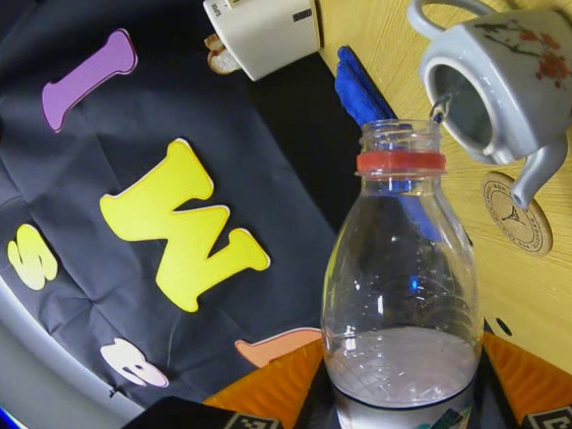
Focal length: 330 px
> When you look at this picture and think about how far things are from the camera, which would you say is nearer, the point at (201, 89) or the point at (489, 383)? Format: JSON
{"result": "point at (489, 383)"}
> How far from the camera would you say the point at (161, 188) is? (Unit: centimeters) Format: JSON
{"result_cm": 68.7}
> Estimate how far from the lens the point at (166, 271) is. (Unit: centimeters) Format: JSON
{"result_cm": 72.4}
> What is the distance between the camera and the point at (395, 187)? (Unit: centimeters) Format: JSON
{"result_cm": 8.8}
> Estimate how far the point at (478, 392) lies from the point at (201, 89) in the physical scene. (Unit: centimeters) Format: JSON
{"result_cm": 71.1}
